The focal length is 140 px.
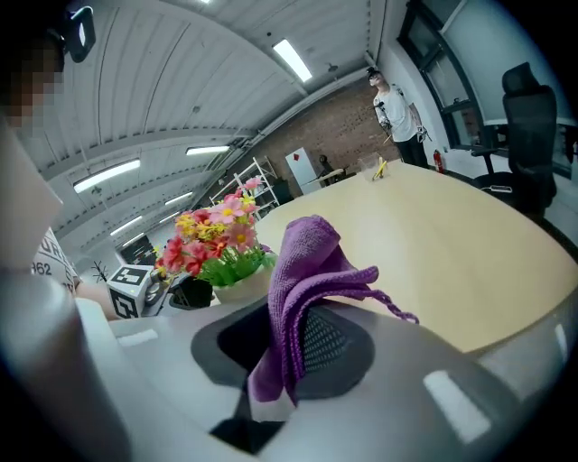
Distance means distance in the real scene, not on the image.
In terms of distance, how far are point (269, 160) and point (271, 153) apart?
224 mm

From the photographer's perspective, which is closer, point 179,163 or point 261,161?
point 179,163

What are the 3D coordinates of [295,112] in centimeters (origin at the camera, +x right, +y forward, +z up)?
(28.3, 306.0, 320.2)

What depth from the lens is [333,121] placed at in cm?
296.5

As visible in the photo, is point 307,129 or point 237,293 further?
point 307,129

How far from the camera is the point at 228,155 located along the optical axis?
13.241 feet

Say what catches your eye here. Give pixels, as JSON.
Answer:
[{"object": "purple cloth", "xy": [302, 281]}]

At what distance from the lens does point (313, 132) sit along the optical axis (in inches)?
130.95

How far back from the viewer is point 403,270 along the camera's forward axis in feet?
0.491

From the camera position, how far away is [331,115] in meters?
2.893

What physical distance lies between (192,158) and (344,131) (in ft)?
14.446

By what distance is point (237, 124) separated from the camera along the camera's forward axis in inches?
122.21

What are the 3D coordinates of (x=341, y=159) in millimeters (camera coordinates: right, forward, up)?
(1548, 3355, 1921)

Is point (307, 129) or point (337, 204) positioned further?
point (307, 129)

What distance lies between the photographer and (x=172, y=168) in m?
3.150

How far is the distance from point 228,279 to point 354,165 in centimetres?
408.5

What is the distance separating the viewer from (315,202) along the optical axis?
2.385ft

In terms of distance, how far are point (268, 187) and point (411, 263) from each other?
4137 millimetres
